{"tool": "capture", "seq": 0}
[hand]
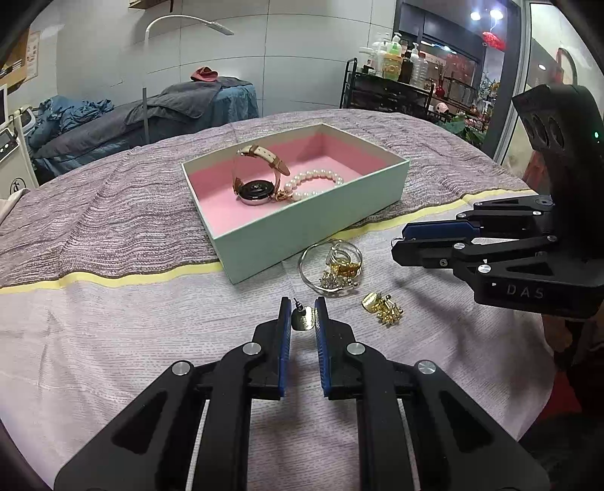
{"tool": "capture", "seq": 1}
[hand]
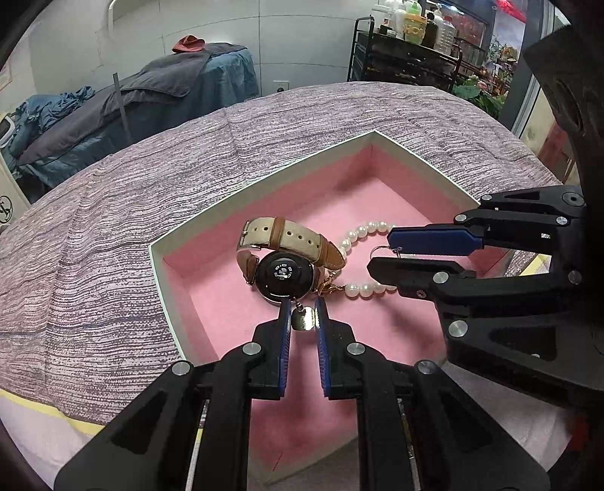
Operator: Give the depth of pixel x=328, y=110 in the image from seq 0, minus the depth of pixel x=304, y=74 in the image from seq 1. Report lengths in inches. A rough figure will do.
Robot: -20
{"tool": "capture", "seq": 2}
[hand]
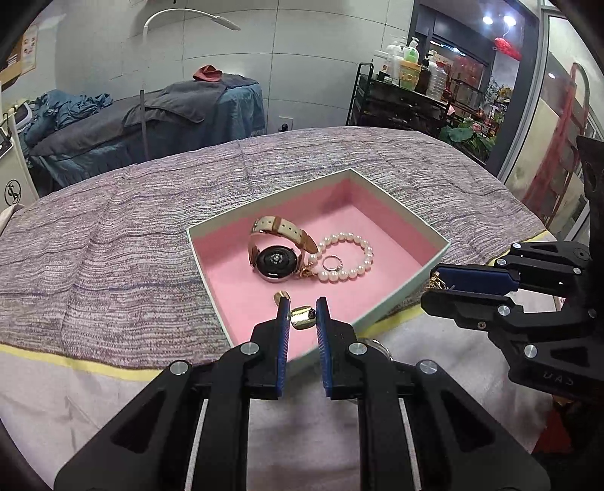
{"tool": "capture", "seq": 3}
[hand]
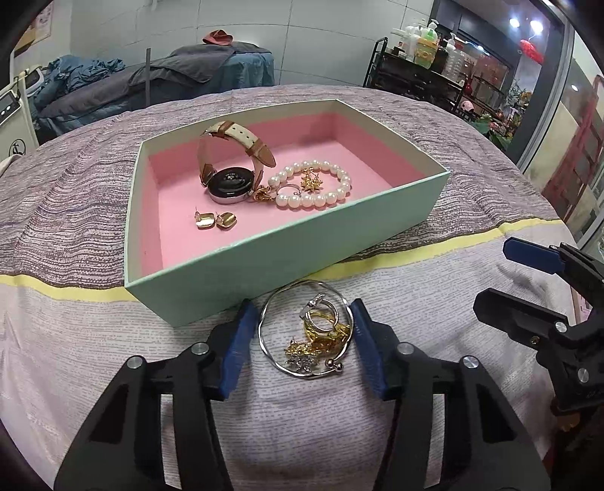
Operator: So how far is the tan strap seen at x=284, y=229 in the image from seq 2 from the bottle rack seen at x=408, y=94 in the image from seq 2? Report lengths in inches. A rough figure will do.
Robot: 34
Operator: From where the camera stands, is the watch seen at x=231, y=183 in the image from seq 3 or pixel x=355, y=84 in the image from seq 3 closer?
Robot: watch seen at x=231, y=183 in the image from seq 3
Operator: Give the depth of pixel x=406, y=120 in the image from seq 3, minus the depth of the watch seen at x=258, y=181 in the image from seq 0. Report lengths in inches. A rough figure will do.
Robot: 2
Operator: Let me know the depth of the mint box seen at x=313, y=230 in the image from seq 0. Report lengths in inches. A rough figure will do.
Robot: 7
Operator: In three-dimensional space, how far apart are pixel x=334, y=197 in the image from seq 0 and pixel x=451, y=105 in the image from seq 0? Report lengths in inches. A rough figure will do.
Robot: 190
